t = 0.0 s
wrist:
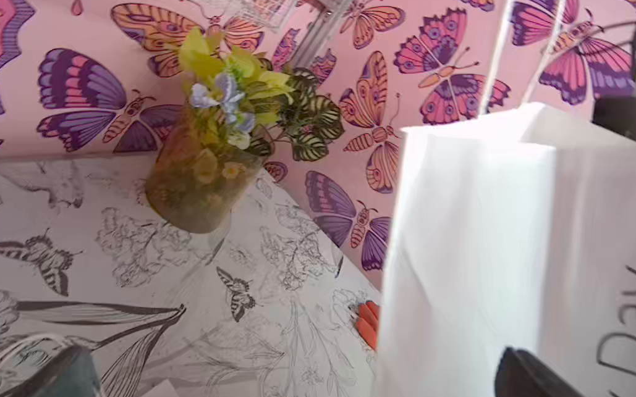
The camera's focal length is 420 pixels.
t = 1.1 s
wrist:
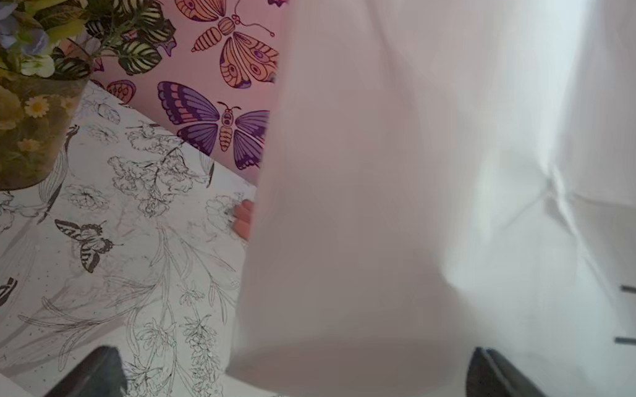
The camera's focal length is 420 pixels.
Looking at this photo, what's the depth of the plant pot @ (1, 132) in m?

0.475 m

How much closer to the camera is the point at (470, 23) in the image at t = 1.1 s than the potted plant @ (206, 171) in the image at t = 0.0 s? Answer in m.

0.524 m

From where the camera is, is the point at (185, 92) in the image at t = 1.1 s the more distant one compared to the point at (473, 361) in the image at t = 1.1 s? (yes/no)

yes

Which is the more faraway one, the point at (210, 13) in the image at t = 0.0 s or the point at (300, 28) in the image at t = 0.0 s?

the point at (300, 28) in the image at t = 0.0 s

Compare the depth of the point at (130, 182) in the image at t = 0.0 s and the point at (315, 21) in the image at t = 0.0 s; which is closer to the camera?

the point at (130, 182) in the image at t = 0.0 s

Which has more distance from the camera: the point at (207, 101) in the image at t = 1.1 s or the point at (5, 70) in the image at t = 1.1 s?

the point at (207, 101) in the image at t = 1.1 s

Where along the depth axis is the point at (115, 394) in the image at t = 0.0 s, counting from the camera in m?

0.427 m

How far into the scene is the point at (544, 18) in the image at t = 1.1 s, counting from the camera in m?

0.094 m

